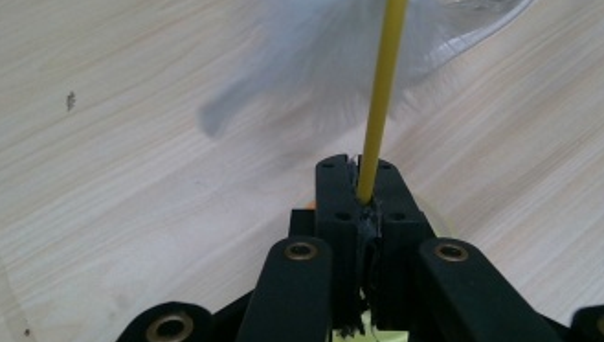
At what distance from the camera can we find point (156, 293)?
233 millimetres

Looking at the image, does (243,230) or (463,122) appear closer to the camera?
(243,230)

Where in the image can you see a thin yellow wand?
(384,67)

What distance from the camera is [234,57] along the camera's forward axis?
297mm

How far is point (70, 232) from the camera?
24.9 cm

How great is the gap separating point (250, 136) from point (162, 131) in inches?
2.37

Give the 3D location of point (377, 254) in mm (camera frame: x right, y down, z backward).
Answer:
(17, 18, -87)

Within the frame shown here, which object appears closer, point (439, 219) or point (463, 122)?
point (439, 219)

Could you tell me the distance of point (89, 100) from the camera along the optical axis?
286 millimetres

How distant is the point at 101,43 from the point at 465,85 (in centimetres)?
27.3

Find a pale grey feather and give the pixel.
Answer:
[316, 39]

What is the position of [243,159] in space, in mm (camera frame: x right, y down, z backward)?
(-38, -8, -265)

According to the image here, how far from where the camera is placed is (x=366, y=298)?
0.089 m

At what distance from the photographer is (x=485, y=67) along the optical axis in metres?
0.288

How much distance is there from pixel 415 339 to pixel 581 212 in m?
0.226

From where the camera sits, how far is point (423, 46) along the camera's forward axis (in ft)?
0.954

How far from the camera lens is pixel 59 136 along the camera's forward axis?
0.903 ft

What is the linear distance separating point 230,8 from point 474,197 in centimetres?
23.2
